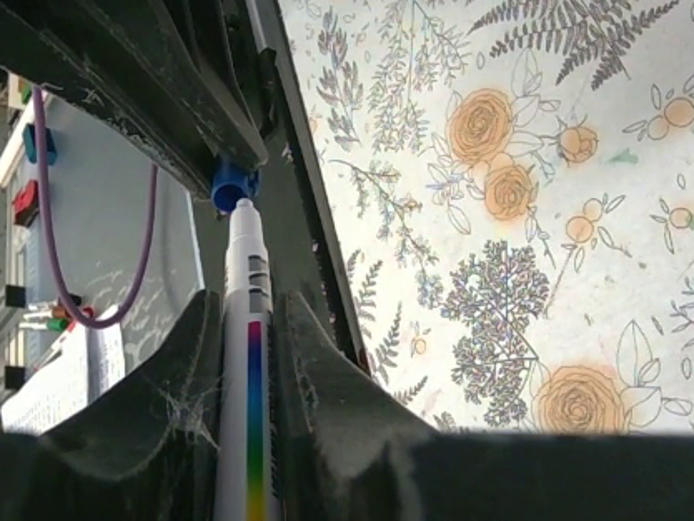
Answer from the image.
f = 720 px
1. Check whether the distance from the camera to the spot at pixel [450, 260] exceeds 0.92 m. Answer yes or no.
No
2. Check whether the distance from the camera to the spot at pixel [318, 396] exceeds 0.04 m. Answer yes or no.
Yes
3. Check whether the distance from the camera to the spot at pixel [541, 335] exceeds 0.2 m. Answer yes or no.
Yes
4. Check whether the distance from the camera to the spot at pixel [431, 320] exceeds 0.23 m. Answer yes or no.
Yes
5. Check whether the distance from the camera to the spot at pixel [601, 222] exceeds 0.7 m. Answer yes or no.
No
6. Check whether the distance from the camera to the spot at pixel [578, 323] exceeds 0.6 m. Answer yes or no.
No
